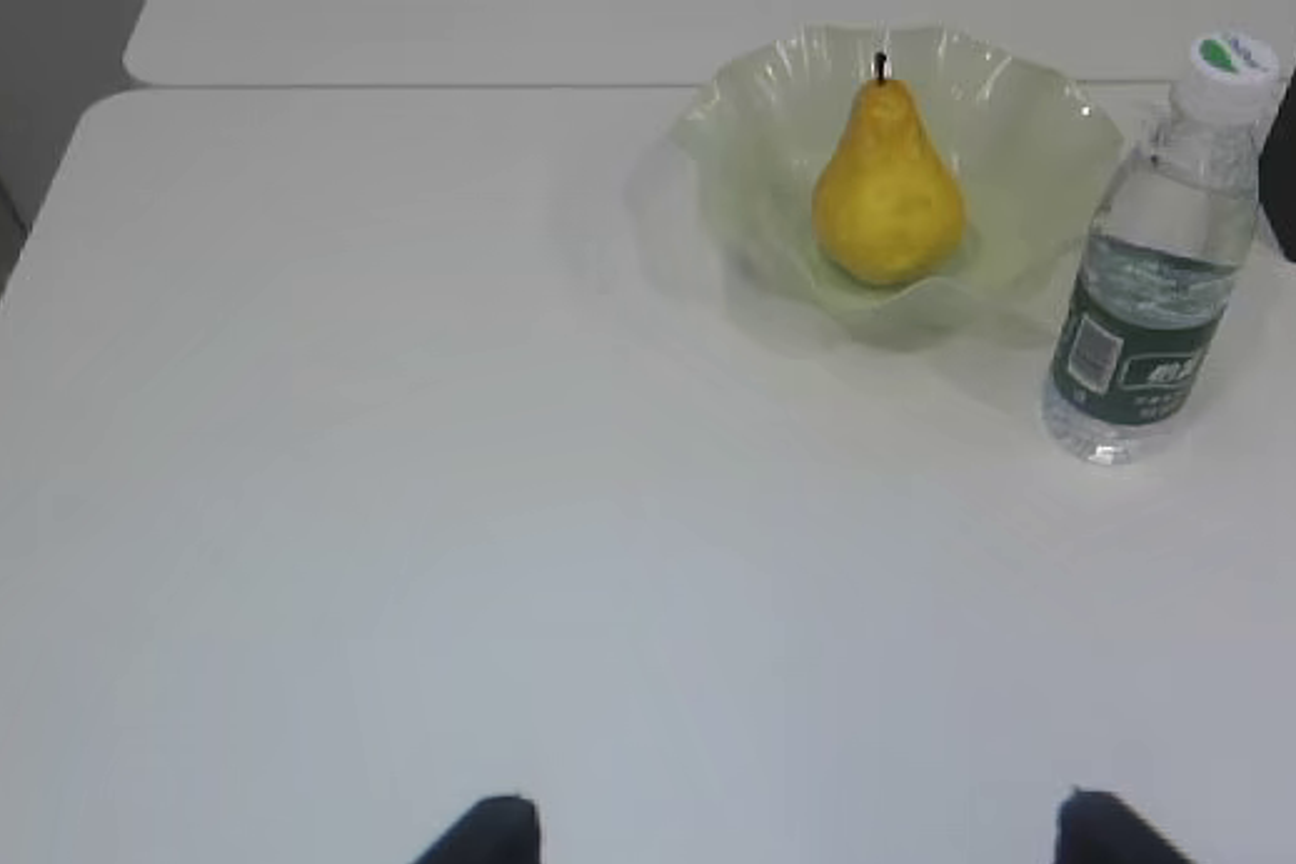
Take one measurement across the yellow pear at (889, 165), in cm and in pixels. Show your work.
Actual size ≈ 6.4 cm
Edges: (812, 204), (935, 143)
Apparent size = √((935 - 812)² + (204 - 143)²) = 137 px
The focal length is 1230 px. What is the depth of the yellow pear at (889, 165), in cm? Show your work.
Depth = focal length · actual size / apparent size = 1230 · 6.4 / 137 = 57.5 cm
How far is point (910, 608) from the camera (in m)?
0.496
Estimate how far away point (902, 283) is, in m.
0.604
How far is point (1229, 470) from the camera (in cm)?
54.7
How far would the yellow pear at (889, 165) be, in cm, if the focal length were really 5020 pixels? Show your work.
Depth = focal length · actual size / apparent size = 5020 · 6.4 / 137 = 234.5 cm
